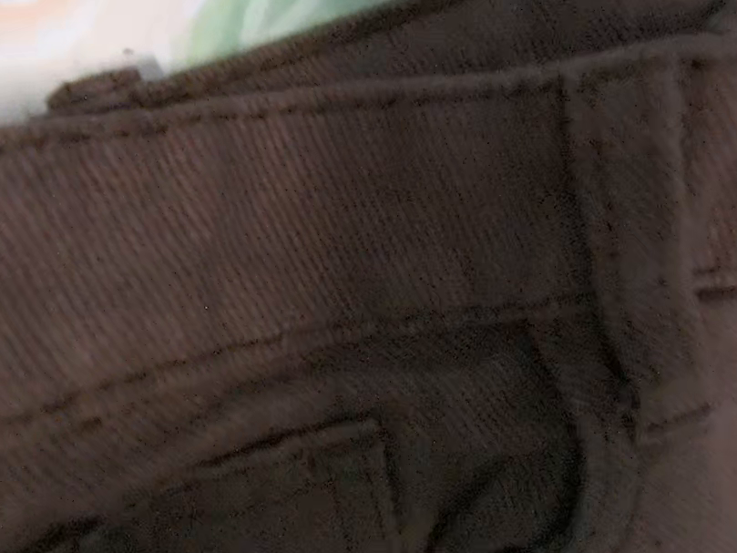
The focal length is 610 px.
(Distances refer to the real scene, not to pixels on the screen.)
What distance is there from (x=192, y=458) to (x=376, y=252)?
0.039m

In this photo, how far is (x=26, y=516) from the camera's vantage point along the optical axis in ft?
0.284

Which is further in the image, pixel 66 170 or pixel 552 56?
pixel 552 56

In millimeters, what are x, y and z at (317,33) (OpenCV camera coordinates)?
(-8, -35, 92)

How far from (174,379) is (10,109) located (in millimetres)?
43

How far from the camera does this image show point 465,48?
0.100 metres

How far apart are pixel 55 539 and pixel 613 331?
0.294ft

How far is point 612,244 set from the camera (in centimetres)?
9.8

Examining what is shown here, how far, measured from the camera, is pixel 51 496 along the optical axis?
0.285 feet

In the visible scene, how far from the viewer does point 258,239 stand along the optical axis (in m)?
0.089

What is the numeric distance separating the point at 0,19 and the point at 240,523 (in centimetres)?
7.7

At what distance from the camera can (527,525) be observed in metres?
0.105

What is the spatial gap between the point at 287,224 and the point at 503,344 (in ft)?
0.131

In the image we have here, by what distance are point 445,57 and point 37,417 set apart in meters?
0.079

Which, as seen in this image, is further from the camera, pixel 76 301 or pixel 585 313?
pixel 585 313

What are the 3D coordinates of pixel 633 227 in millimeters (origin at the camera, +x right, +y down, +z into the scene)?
(41, -7, 97)

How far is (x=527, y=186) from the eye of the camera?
0.097m

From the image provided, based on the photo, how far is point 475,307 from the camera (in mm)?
99

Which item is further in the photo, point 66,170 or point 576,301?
point 576,301

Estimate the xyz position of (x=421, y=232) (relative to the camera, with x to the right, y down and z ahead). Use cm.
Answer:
(0.8, -0.6, 9.5)

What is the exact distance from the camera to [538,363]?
104mm
